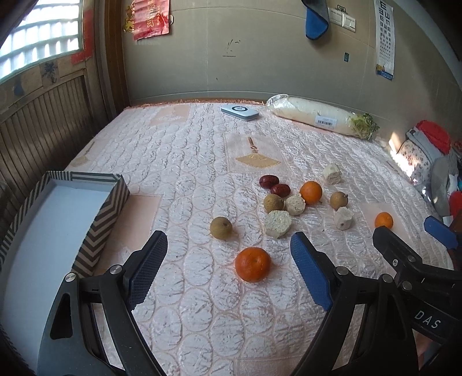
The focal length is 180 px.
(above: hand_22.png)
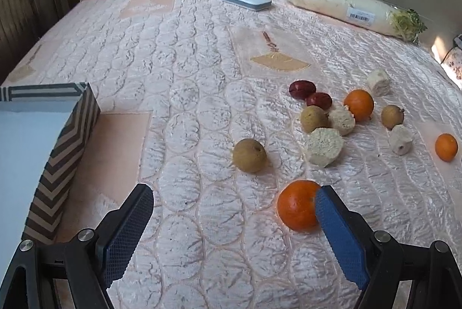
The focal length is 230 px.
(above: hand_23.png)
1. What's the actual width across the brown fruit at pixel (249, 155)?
~2.6 centimetres
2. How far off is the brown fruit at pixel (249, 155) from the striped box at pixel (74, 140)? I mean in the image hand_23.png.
~13.6 centimetres
